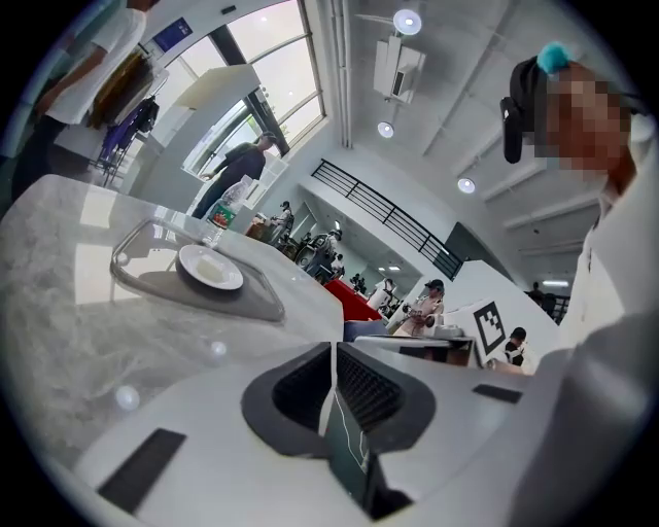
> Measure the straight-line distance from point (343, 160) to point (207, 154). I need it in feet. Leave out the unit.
14.3
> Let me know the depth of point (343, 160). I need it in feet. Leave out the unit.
16.5
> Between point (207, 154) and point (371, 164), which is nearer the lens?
point (207, 154)
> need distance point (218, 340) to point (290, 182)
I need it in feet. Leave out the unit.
17.2
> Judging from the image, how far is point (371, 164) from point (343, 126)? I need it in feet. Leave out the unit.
5.4
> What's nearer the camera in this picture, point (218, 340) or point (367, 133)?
point (218, 340)
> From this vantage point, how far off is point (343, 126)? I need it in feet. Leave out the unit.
13.7
